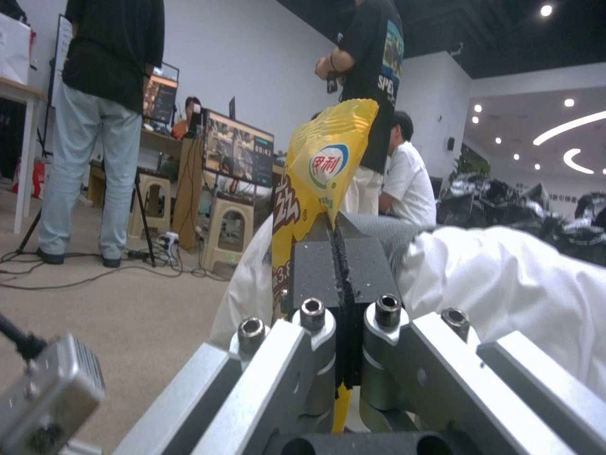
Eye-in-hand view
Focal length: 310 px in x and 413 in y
Question: The surface at <539, 328> vs the surface at <480, 258>: is the first one farther from the camera? Answer in JSON.
Answer: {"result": false}

Question: From the camera, how far is the surface at <146, 30>, in metres? Answer in JSON.
Answer: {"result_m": 1.834}

Question: From the camera, how far is the surface at <534, 330>, in metres? Answer in JSON.
Answer: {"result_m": 0.383}

